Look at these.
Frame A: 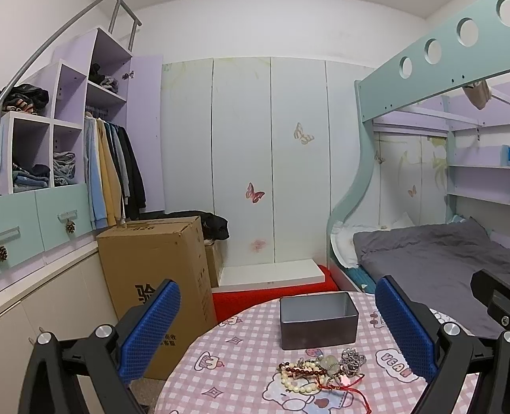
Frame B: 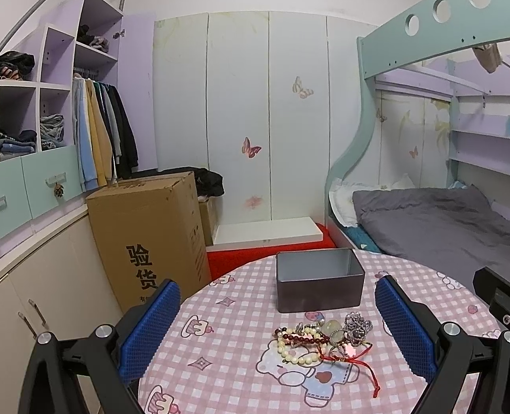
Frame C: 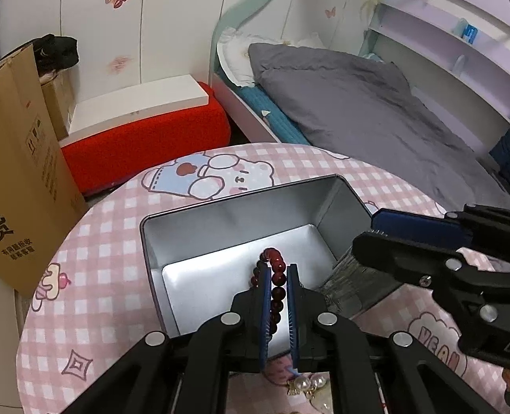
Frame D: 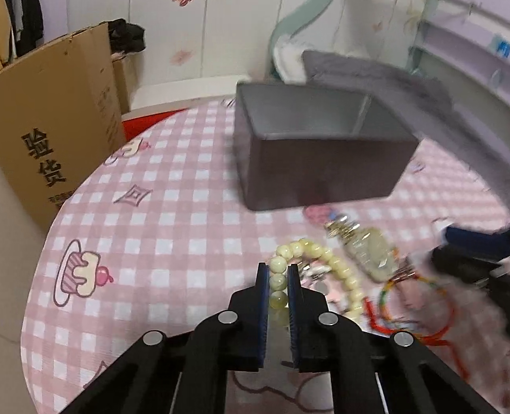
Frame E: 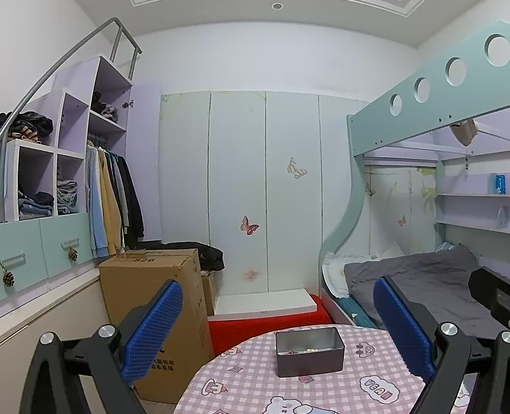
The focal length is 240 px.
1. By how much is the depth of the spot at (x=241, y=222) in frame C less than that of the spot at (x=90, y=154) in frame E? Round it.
3 feet
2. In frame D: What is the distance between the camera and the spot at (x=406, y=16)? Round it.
approximately 3 feet
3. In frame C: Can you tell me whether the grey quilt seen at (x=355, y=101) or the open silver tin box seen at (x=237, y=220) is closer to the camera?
the open silver tin box
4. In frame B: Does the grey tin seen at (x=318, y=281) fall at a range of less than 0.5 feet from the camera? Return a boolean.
false
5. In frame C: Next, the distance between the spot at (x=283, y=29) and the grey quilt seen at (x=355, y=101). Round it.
approximately 2 feet
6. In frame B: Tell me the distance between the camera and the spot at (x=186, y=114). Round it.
approximately 5 feet
